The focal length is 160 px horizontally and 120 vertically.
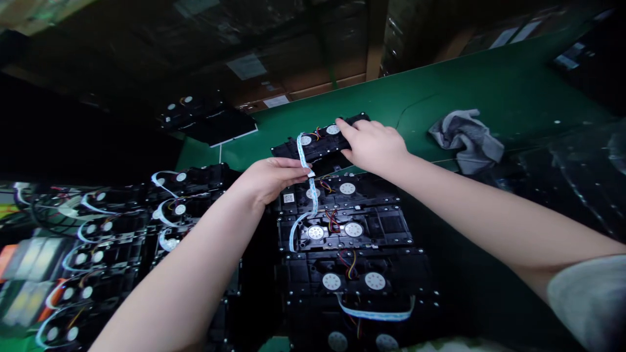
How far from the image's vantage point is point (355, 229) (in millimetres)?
217

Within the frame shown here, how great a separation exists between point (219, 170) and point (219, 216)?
8.36 inches

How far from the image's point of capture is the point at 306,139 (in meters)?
0.269

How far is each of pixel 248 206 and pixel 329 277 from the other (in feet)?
0.542

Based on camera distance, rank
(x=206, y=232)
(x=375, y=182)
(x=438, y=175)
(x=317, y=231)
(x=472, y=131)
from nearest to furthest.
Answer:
1. (x=206, y=232)
2. (x=438, y=175)
3. (x=317, y=231)
4. (x=375, y=182)
5. (x=472, y=131)

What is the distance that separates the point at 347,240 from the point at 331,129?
0.241 metres

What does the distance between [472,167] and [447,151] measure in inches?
2.65

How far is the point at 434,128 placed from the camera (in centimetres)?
40.3

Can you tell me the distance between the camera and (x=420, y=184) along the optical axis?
0.626ft

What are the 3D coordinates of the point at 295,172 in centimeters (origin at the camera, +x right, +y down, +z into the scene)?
(-3.3, -0.6, 21.6)

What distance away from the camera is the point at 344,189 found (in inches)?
9.44

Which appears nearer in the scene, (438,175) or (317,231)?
(438,175)

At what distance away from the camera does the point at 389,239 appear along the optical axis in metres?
0.230

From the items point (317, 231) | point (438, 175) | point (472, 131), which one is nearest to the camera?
point (438, 175)

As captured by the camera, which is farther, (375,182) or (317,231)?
(375,182)

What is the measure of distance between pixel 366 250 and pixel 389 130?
0.242 metres

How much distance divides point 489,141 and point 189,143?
2.991ft

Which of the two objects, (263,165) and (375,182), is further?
(375,182)

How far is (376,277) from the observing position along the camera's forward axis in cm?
19.5

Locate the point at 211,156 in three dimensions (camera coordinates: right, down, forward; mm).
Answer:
(-396, -92, 569)

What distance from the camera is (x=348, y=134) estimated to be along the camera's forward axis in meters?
0.228

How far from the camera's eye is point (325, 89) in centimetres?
58.6

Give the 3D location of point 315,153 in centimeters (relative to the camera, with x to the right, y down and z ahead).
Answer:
(-0.6, -5.6, 28.9)
